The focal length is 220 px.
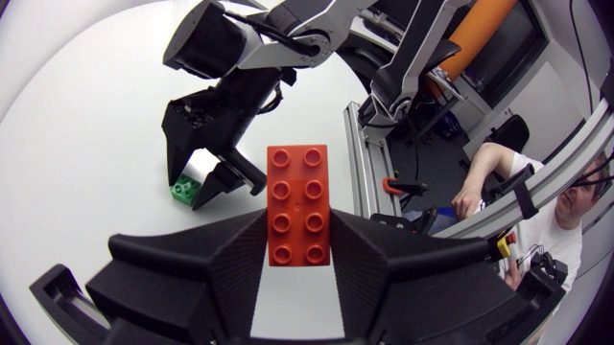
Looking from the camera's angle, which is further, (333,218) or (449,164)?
(449,164)

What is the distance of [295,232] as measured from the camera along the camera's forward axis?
104 mm

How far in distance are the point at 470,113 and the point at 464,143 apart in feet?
1.799

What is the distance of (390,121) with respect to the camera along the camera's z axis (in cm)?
39.7

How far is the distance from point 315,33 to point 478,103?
11.069 feet

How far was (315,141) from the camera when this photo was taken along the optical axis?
41.7 centimetres

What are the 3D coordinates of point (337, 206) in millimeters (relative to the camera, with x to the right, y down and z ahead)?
(67, 84, 351)

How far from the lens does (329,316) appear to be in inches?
9.47

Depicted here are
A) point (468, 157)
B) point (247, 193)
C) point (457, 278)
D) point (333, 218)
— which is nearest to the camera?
point (457, 278)

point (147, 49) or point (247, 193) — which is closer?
point (247, 193)

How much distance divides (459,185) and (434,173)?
1.689ft

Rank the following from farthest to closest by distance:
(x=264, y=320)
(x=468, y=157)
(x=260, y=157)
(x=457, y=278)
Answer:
1. (x=468, y=157)
2. (x=260, y=157)
3. (x=264, y=320)
4. (x=457, y=278)

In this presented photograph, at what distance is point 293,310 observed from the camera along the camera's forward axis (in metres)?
0.234

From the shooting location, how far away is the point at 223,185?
0.720 feet

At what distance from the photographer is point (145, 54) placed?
1.258 feet

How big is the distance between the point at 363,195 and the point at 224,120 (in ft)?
0.844

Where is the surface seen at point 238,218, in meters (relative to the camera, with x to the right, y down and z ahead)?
(-0.024, 0.026, 0.084)

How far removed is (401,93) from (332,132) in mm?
165

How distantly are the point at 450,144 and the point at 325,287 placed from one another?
2.970 metres

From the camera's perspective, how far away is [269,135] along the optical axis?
38.5 cm

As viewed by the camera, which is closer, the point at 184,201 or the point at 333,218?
the point at 333,218

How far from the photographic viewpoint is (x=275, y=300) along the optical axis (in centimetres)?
23.5

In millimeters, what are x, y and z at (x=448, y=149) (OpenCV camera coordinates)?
(1933, -88, 2293)
